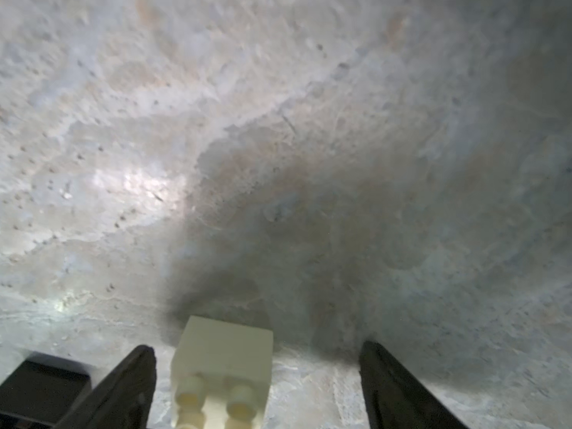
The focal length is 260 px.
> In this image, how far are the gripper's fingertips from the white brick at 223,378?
18 mm
